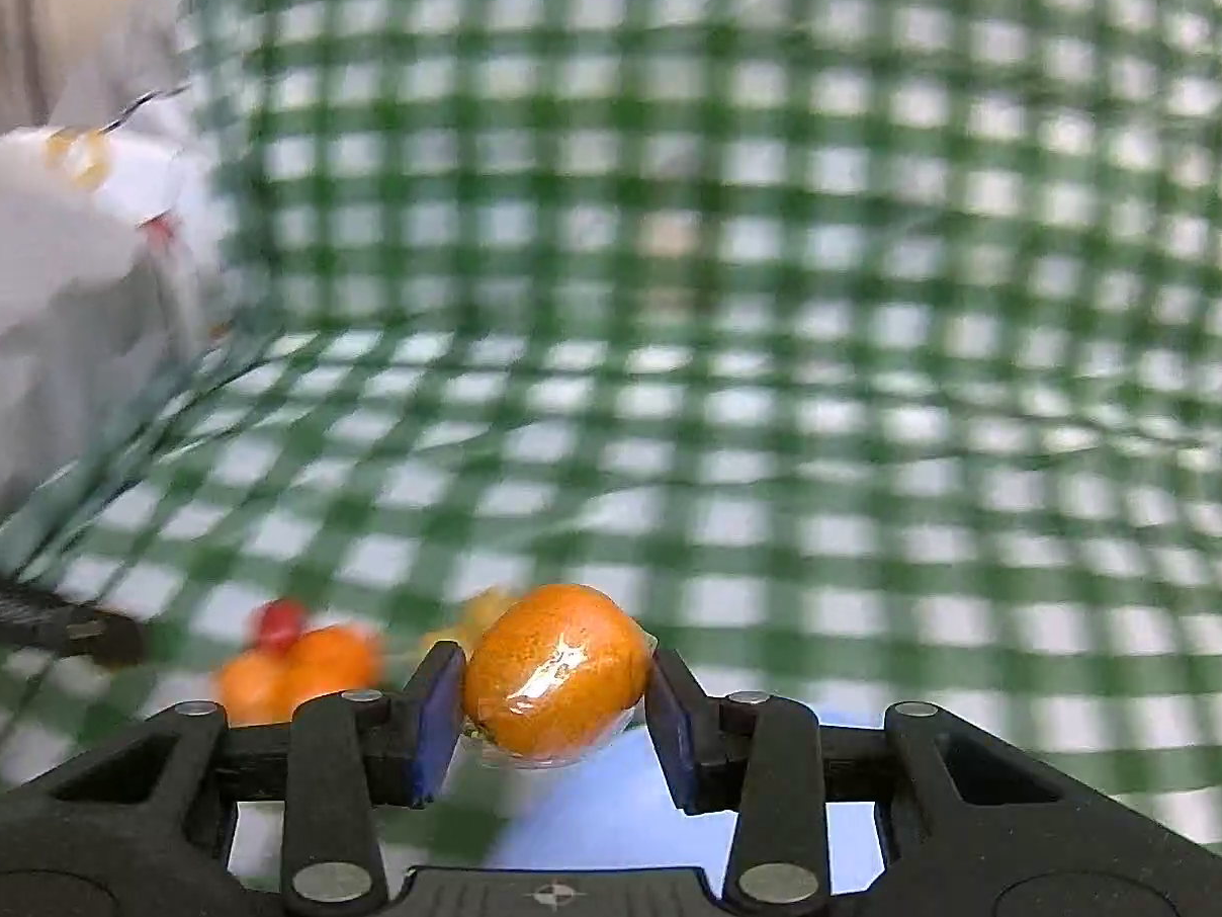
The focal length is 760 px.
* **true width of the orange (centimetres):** 3.1
